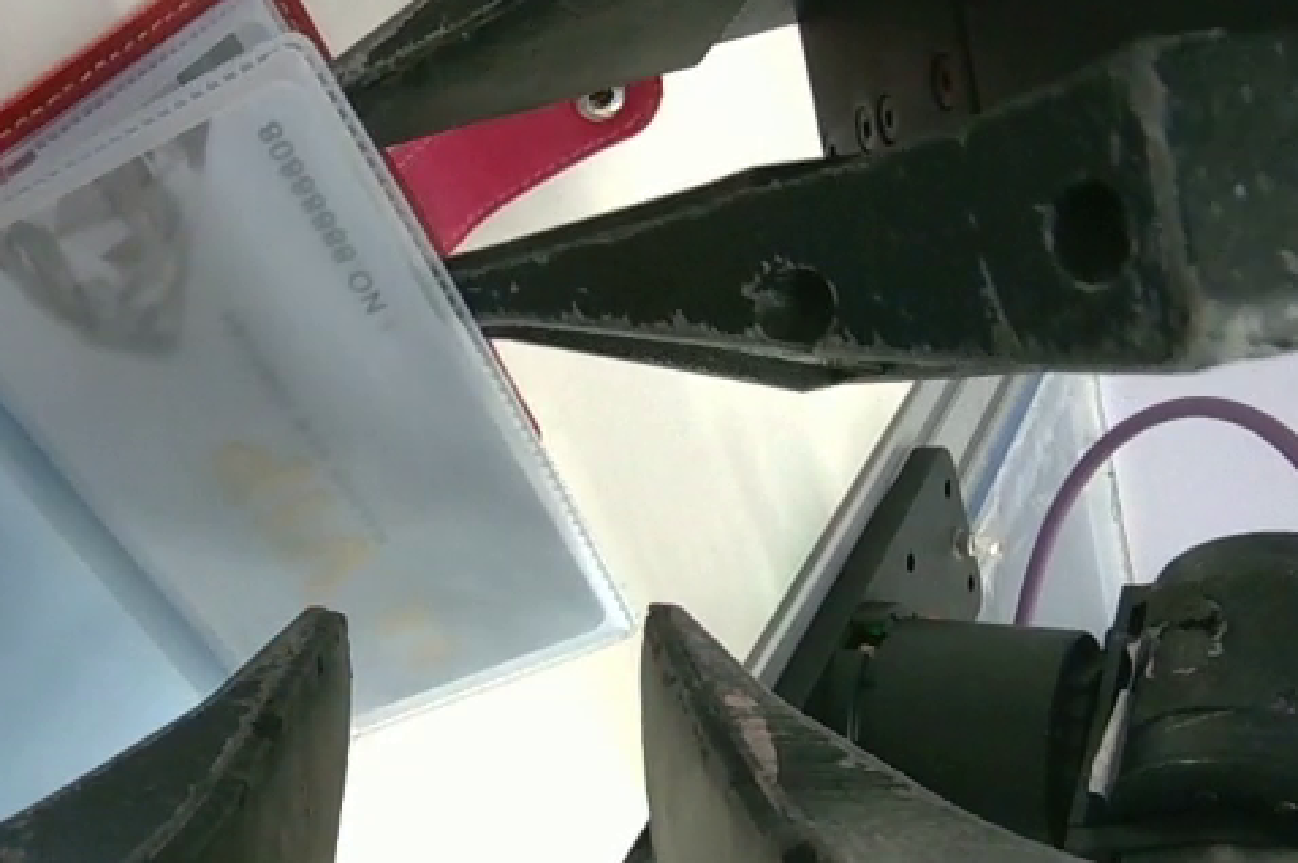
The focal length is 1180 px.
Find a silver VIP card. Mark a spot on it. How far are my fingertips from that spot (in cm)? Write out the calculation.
Where the fingertips would meet: pixel (491, 633), depth: about 14.9 cm
Silver VIP card: pixel (188, 299), depth: about 13.9 cm
Forward = object depth - fingertip depth = 13.9 - 14.9 = -1.0 cm
Right of the fingertips: about -3.6 cm
Down from the fingertips: about -4.1 cm
Straight-line distance = sqrt(forward^2 + right^2 + down^2) = sqrt((-1.0)^2 + (-3.6)^2 + (-4.1)^2) = 5.5 cm
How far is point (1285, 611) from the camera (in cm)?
25.4
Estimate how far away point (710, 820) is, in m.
0.093
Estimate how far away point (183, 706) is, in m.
0.164
